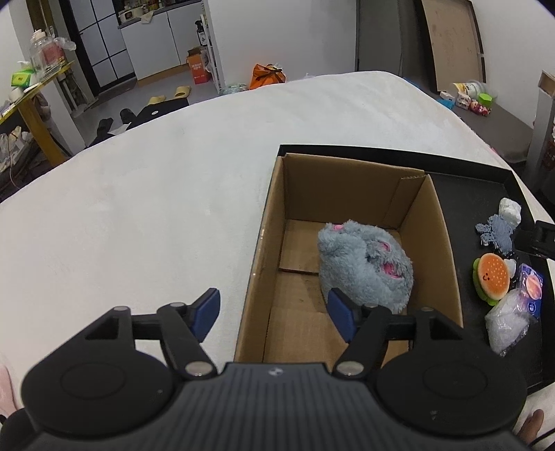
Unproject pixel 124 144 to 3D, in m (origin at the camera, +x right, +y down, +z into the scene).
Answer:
(-0.323, -0.187, 0.468)

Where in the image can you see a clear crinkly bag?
(508, 324)

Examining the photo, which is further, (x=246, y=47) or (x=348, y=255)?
(x=246, y=47)

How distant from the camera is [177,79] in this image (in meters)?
1.772

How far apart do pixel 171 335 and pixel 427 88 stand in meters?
0.839

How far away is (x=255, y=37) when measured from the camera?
1.055 metres

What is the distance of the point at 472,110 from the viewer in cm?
49.9

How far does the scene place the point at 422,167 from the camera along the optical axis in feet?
1.030

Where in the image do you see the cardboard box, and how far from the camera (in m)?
(447, 250), 0.157 m

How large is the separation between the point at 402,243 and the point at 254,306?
17.7 cm

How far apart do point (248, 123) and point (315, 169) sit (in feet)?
0.901

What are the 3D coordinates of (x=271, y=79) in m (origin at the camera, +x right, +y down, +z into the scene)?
(-0.017, -0.752, 1.125)

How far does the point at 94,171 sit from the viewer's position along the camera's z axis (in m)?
0.430

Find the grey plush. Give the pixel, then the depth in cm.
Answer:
(364,265), 18.2 cm

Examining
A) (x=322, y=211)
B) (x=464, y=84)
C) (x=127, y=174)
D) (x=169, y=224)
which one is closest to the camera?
(x=322, y=211)

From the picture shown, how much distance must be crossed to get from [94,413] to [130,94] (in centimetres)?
250.7

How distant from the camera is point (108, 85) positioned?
2046 mm

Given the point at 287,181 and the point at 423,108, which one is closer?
the point at 287,181

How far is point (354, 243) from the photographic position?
0.191 m

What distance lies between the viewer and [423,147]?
35.9 centimetres
